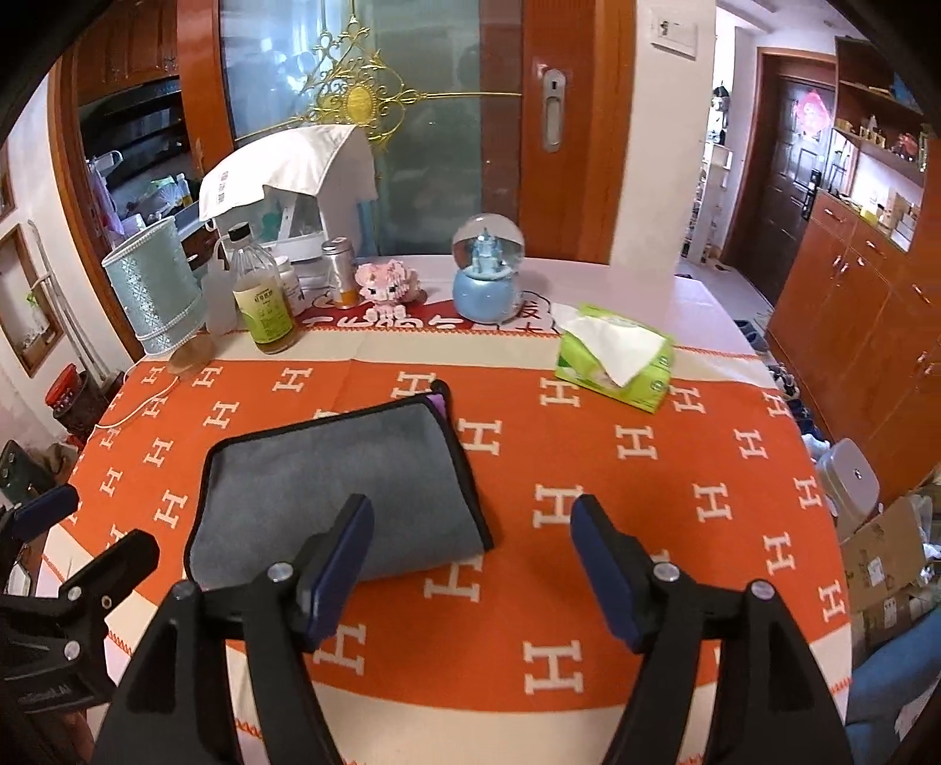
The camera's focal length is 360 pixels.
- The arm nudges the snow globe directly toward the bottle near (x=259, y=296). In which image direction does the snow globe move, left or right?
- Left.
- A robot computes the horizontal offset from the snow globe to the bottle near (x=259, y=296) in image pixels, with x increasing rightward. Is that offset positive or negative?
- Negative.
